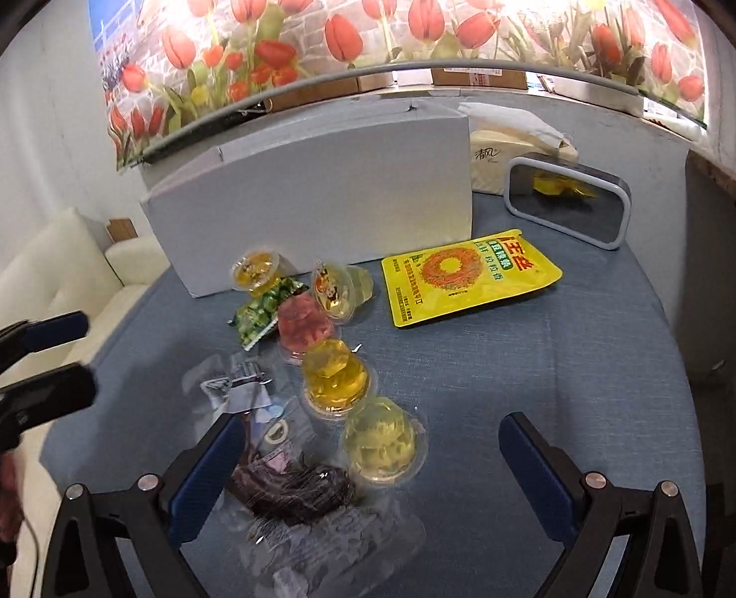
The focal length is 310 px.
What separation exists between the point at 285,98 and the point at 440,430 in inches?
26.88

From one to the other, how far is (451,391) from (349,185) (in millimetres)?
164

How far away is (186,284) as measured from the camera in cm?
27.1

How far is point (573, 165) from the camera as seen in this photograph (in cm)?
23.8

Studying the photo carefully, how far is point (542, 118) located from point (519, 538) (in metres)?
0.558

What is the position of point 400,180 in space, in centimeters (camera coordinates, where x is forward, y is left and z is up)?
(22.3, -2.5, 9.2)

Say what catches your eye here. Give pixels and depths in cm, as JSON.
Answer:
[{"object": "tissue pack", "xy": [515, 148], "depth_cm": 29.2}, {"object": "white-framed dark screen", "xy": [568, 203], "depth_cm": 27.4}, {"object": "green packet", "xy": [265, 312], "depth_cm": 20.6}, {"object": "tall white box", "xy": [315, 193], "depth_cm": 22.7}, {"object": "flat yellow bag", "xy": [459, 278], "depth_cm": 21.2}]

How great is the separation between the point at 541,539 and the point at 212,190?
30.9 centimetres

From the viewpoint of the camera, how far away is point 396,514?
0.114m

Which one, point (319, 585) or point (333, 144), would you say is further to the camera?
point (333, 144)

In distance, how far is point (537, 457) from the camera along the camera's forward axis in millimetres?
72

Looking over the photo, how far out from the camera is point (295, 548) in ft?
0.341

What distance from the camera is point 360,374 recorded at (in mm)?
163

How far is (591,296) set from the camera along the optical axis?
0.193 meters

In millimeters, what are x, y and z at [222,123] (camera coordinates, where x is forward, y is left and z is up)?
(558, 326, 408)

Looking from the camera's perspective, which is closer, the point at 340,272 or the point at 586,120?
the point at 340,272

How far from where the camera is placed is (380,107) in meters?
0.348

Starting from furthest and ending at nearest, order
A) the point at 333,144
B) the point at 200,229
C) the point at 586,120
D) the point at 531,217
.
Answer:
1. the point at 586,120
2. the point at 531,217
3. the point at 200,229
4. the point at 333,144
